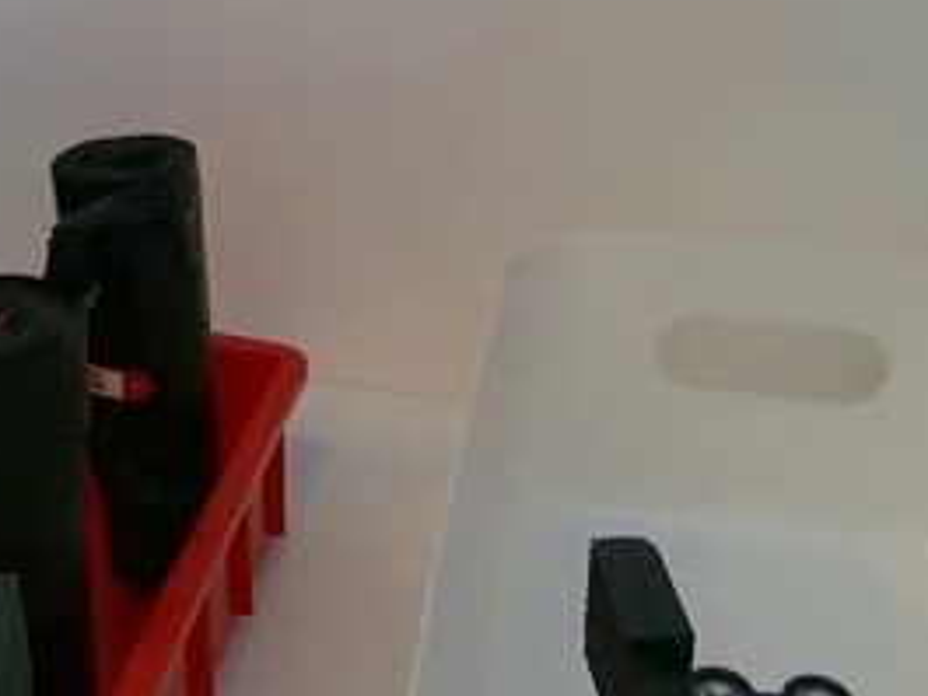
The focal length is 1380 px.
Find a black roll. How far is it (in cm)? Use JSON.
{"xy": [127, 194], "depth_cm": 43.1}
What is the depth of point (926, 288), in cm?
47.9
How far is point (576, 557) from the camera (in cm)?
50.5
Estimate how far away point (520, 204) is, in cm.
57.5
